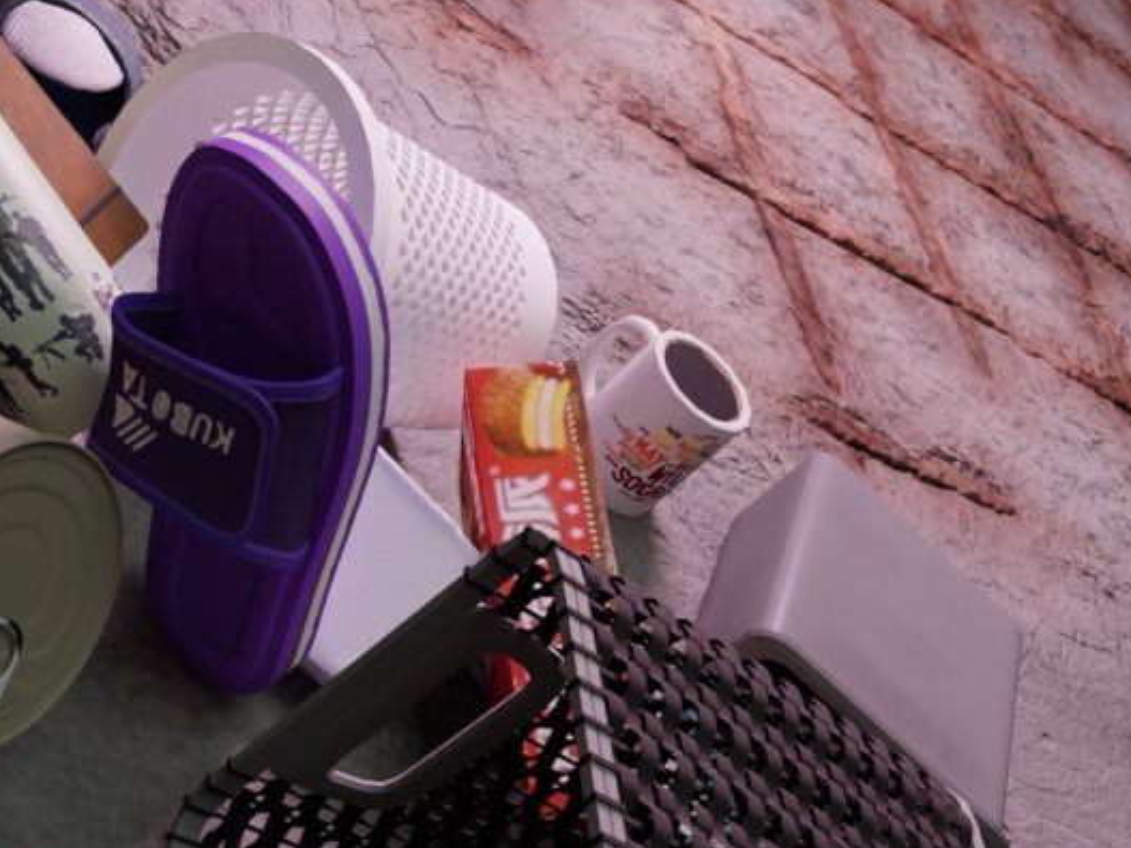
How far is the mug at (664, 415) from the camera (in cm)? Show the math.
Edges: (604, 499), (742, 381)
Actual size across the view ≈ 11.0 cm
Apparent size = √((742 − 604)² + (499 − 381)²) = 182 px
Focal length ≈ 1970 px
Distance = focal length × actual size / apparent size = 1970 × 11.0 / 182 = 119.1 cm
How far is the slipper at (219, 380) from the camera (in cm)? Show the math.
Edges: (291, 150), (191, 666)
Actual size across the view ≈ 21.3 cm
Apparent size = √((291 − 191)² + (666 − 150)²) = 526 px
Distance = focal length × actual size / apparent size = 1970 × 21.3 / 526 = 79.8 cm
